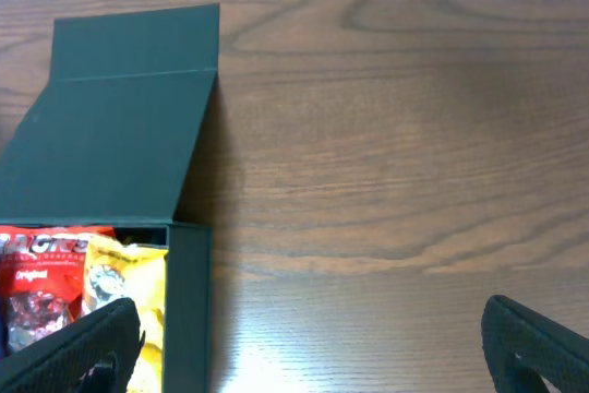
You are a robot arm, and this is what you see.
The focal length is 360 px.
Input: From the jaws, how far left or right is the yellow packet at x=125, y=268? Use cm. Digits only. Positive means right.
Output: -14.2
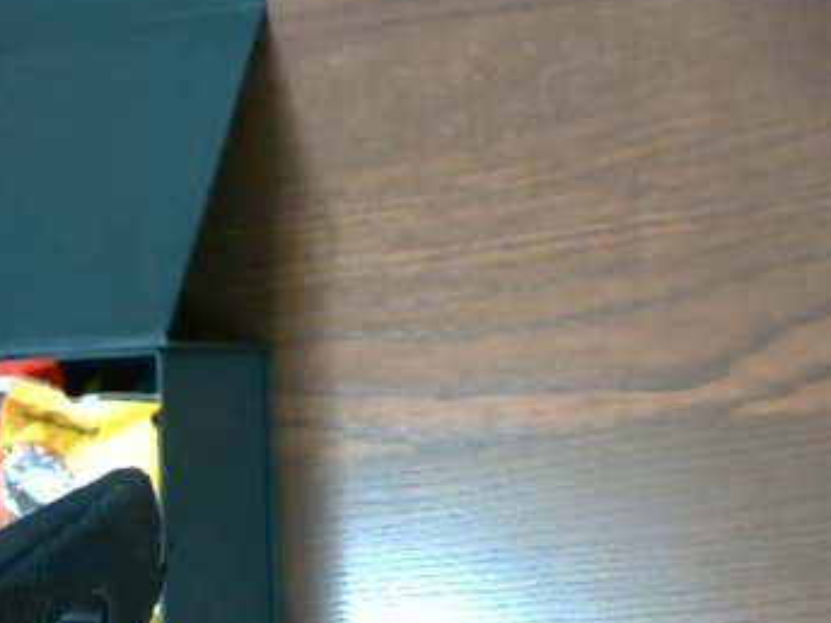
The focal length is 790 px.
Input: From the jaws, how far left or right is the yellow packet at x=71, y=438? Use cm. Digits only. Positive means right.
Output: -17.1
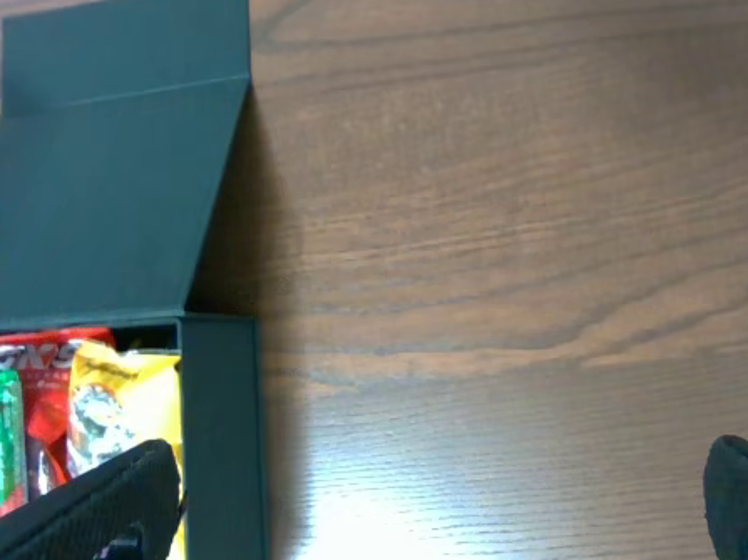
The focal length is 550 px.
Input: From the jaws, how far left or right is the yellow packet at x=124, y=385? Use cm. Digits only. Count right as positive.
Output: -16.2
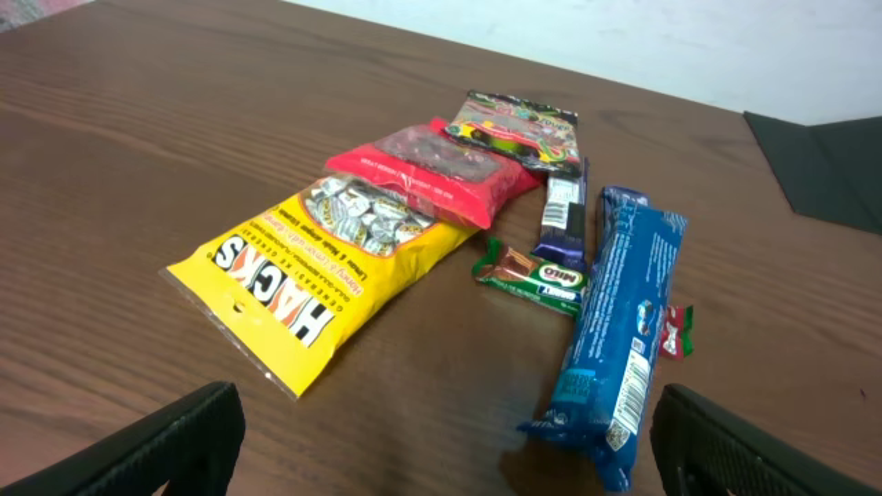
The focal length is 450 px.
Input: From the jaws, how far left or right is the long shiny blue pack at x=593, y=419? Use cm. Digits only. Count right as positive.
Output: 6.7
